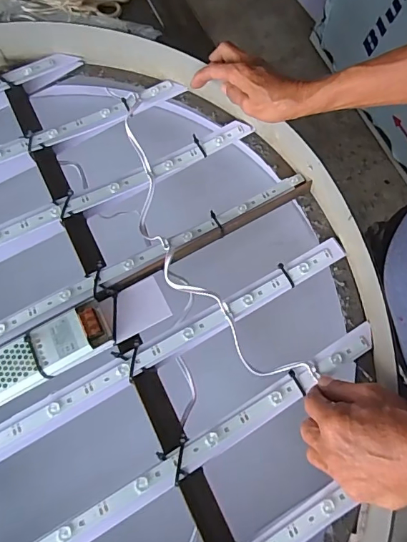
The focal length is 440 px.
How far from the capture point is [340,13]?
1421 mm

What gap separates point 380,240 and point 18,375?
473 mm

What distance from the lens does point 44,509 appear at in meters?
0.571

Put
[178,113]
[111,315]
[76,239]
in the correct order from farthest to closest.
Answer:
[178,113] > [76,239] > [111,315]

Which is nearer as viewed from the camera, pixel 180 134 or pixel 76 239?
pixel 76 239

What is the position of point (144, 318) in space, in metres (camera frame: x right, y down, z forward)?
(-0.064, 0.048, 0.511)

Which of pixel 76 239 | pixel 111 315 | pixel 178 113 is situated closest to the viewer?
pixel 111 315

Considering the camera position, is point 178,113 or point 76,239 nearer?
point 76,239

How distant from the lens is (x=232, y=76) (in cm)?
49.4

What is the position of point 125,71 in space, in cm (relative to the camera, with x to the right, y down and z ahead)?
(-11.9, -31.0, 64.8)

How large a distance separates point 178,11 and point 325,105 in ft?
1.536

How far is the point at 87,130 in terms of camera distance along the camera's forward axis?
60.6 centimetres

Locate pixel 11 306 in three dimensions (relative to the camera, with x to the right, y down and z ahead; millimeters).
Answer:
(-321, 51, 780)

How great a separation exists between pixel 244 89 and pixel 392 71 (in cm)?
16.2

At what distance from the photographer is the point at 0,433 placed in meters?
0.481

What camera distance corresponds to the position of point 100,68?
25.65 inches

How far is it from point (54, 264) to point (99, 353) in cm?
34.6

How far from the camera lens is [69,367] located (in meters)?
0.496

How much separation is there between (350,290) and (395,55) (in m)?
0.263

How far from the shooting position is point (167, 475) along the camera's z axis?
457 millimetres

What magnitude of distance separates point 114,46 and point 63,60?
9.5 cm

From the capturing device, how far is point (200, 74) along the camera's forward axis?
20.82 inches
